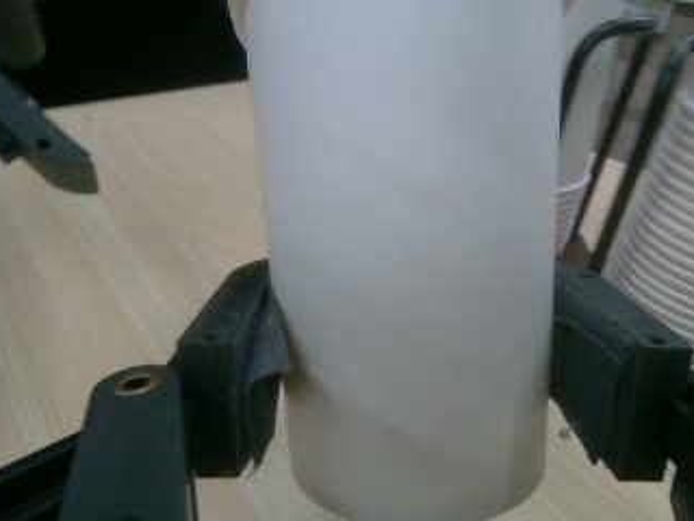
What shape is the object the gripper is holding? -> It is a rounded, cylinder-like shape that gets slightly narrower toward the bottom.
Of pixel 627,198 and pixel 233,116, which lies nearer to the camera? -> Pixel 627,198.
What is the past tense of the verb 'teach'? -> Taught
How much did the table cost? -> Can't tell from the photo
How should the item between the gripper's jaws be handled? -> Gently, without squeezing hard
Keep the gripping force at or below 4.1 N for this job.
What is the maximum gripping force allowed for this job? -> The maximum gripping force allowed is 4.1 N.
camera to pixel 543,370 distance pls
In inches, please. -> 3.1 inches.
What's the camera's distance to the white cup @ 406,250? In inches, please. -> 2.6 inches.
